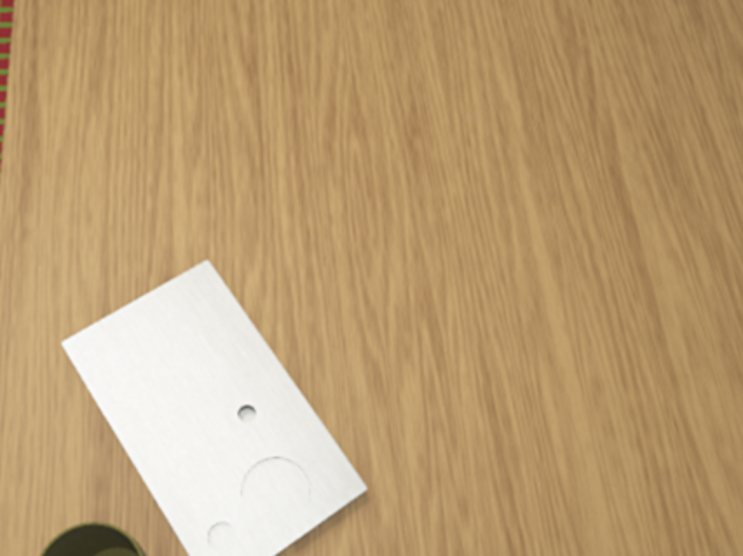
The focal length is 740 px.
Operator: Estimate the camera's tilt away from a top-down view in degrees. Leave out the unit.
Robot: 26
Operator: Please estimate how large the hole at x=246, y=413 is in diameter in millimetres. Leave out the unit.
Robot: 13
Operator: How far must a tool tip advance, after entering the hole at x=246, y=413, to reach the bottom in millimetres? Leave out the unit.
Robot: 12
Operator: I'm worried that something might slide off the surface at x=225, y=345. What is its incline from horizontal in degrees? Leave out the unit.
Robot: 0
